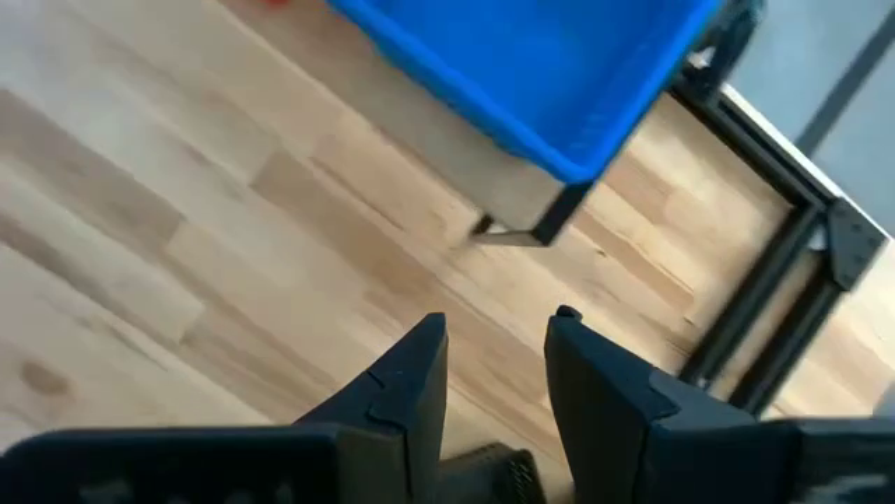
- To line the tool tip up with the blue basket at (544, 70), do you move up or down in the image?
A) up
B) down
- A)
- Sideways, where's the blue basket at (544, 70) compared to the fingertips?
A) 31 millimeters right
B) 31 millimeters left
- A)
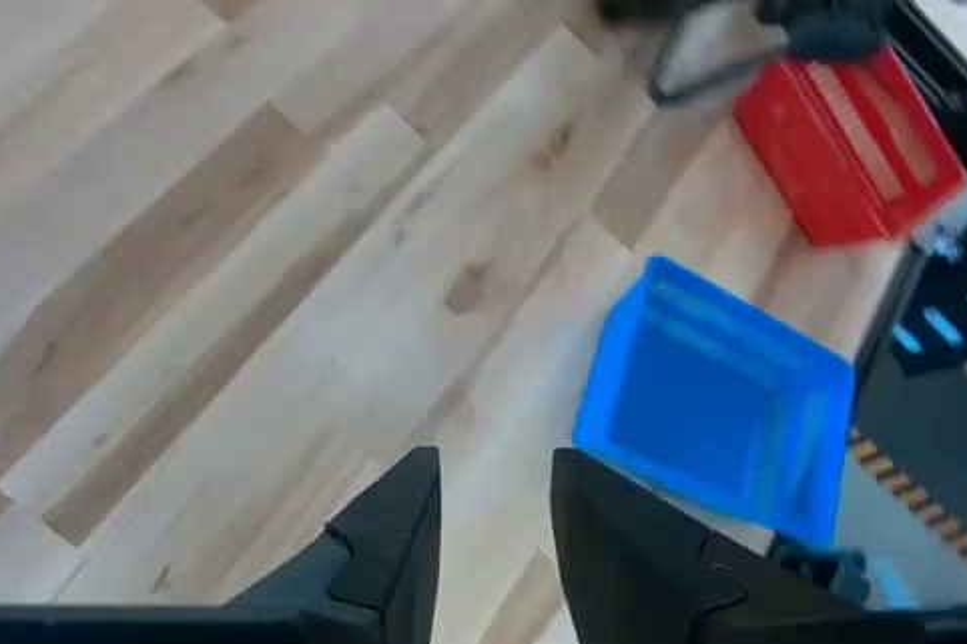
- Sideways, where's the blue basket at (715, 402) compared to the fingertips?
A) 160 millimeters right
B) 160 millimeters left
- A)
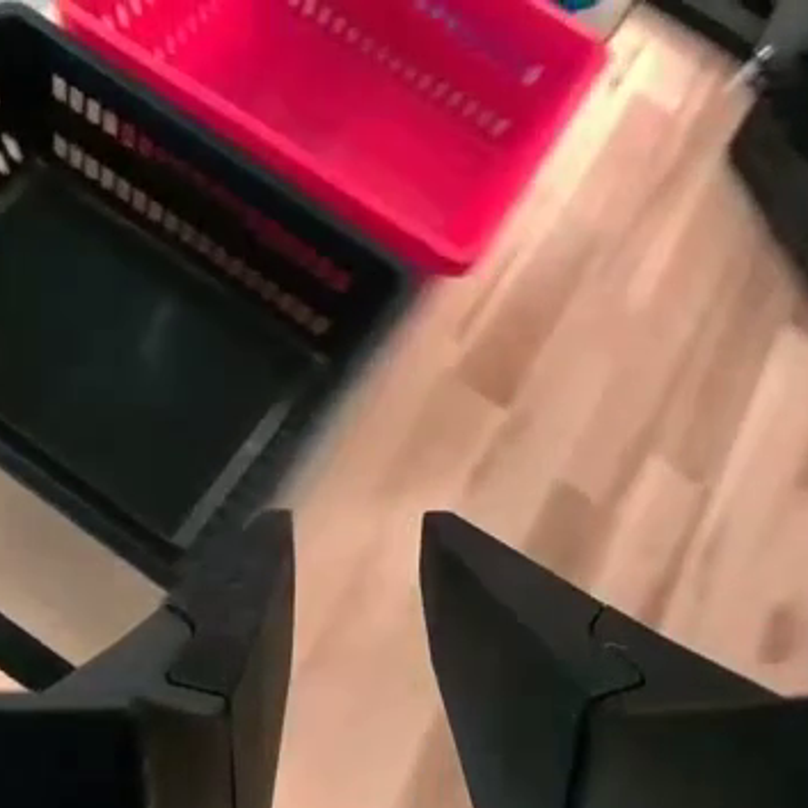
- Sideways, where's the black basket at (92, 321) compared to the fingertips?
A) 81 millimeters left
B) 81 millimeters right
- A)
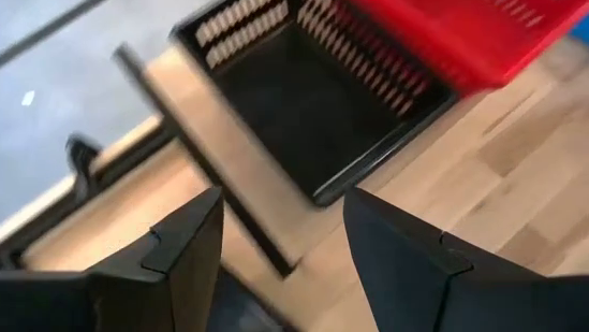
- Sideways, where's the black basket at (315, 99) compared to the fingertips?
A) 34 millimeters left
B) 34 millimeters right
- B)
